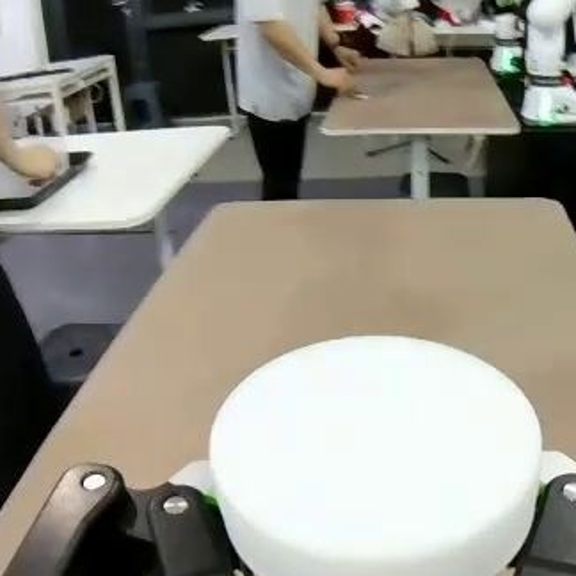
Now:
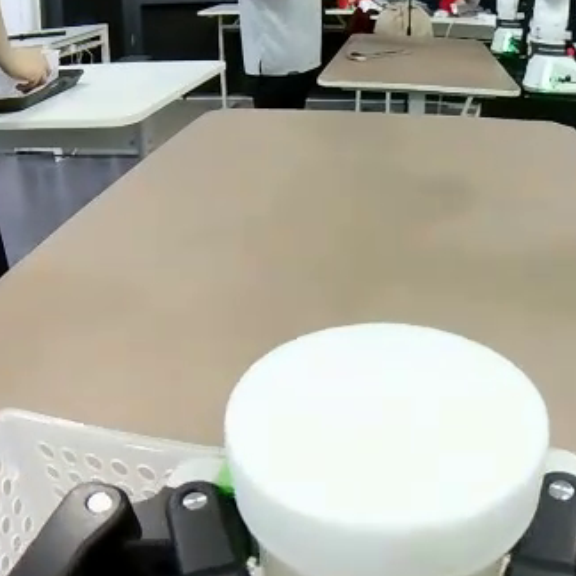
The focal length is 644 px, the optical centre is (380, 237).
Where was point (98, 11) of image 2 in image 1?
[103, 36]
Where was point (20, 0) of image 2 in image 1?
[24, 35]
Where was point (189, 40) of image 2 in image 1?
[195, 62]
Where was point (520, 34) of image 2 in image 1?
[519, 54]
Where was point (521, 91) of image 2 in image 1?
[521, 126]
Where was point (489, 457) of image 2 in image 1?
on the gripper
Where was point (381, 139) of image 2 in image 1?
[376, 241]
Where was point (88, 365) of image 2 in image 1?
hidden
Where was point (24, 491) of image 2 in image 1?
out of view
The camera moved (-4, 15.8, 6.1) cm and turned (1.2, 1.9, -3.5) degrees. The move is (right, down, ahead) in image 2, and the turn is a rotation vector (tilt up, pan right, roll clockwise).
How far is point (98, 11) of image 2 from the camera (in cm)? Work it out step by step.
Same point in image 1: (103, 36)
Lens distortion: too large to triangulate
Estimated depth: about 460.6 cm
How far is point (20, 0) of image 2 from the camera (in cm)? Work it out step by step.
Same point in image 1: (24, 35)
Lens distortion: too large to triangulate
Estimated depth: about 421.2 cm
